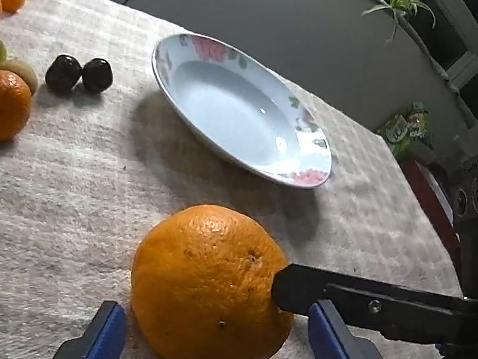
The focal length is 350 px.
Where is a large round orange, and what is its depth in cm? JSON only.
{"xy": [204, 308], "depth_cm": 12.1}
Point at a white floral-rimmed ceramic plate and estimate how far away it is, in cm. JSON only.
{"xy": [233, 103], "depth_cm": 31.7}
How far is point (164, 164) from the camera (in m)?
0.23
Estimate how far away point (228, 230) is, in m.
0.14
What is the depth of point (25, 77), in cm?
17.6
